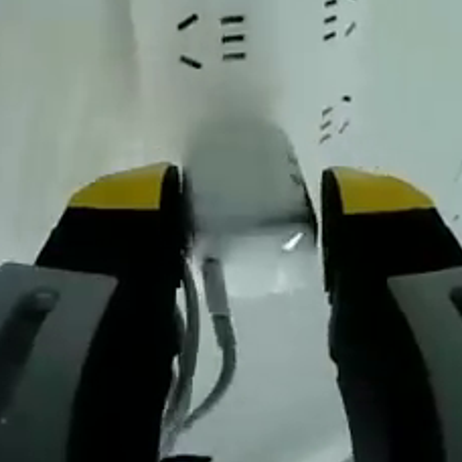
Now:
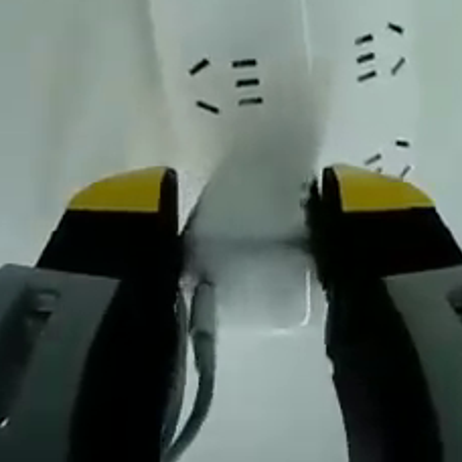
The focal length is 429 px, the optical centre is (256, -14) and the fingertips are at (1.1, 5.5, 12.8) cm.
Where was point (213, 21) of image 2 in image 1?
out of view
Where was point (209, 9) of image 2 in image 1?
out of view
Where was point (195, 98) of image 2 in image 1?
[179, 53]
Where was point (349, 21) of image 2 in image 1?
out of view
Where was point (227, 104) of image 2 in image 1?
[211, 59]
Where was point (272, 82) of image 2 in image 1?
[256, 38]
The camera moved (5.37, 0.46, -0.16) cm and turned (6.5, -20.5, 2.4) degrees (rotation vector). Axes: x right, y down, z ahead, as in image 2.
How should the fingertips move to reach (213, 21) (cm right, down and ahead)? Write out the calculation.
Match in image 1: out of view, so can't triangulate
Depth ≈ 15.5 cm
Right of the camera = (x − centre x) × depth ÷ focal length = (213 − 256) × 15.5 ÷ 429 = -1.6 cm
Down from the camera = (y − centre y) × depth ÷ focal length = (21 − (-14)) × 15.5 ÷ 429 = 1.3 cm
Offset = (right, down, depth) − fingertips = (-1.6, 1.3, 15.5) − (1.1, 5.5, 12.8) = (-2.7, -4.2, 2.7) cm
Between the fingers? no
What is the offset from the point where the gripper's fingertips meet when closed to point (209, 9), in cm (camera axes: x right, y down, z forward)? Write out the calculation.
Match in image 1: out of view, so can't triangulate
Depth ≈ 15.4 cm
Right of the camera = (x − centre x) × depth ÷ focal length = (209 − 256) × 15.4 ÷ 429 = -1.7 cm
Down from the camera = (y − centre y) × depth ÷ focal length = (9 − (-14)) × 15.4 ÷ 429 = 0.8 cm
Offset = (right, down, depth) − fingertips = (-1.7, 0.8, 15.4) − (1.1, 5.5, 12.8) = (-2.8, -4.7, 2.6) cm
Between the fingers? no
